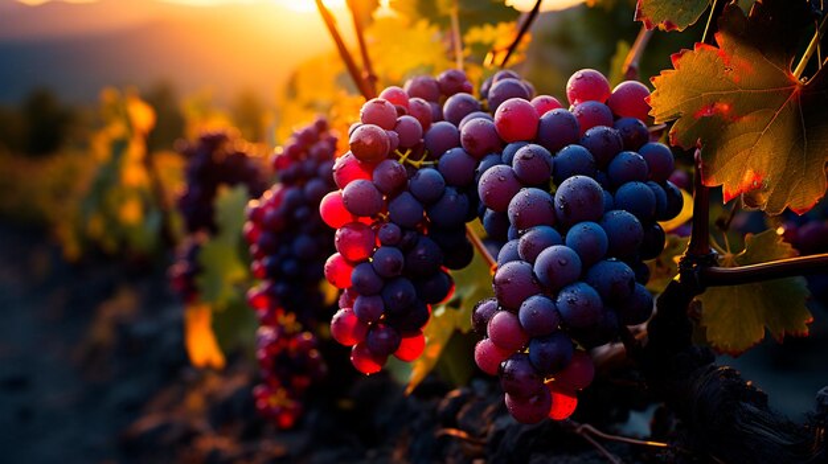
camera-to-green leaf at (449, 321) minus camera-to-single grape at (532, 209)?
A. 5 inches
B. 12 inches
=> A
Compute the depth of the grape stem at (700, 213) in camera coordinates.
A. 8 inches
B. 16 inches
=> B
Depth to the grape cluster at (566, 233), please.
A. 28 inches
B. 14 inches
=> B
